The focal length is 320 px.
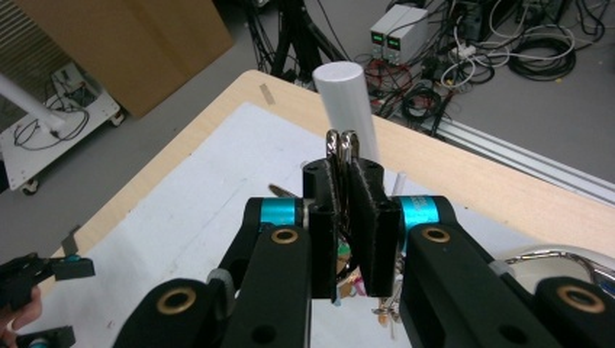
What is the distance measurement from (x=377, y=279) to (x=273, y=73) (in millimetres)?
1336

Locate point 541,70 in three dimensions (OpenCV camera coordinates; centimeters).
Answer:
(89.5, -39.4, 119.3)

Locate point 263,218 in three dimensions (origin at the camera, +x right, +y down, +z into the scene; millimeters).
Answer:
(-12, 12, 84)

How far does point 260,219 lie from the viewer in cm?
8.3

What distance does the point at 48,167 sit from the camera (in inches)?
68.13

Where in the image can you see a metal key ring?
(341, 145)

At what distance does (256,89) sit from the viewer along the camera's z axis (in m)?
0.593

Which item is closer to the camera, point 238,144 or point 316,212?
point 316,212

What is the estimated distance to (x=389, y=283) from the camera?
0.085 m

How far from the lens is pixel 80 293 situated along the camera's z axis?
16.89 inches

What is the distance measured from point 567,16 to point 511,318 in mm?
1794

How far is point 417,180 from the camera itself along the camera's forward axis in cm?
39.6

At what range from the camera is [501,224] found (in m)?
0.323

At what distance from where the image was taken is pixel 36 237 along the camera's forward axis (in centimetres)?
144.7

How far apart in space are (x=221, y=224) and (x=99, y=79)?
1.489m

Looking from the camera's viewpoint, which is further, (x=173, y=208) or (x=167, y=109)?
(x=167, y=109)

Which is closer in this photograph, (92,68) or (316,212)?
(316,212)

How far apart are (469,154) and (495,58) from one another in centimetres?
114.4
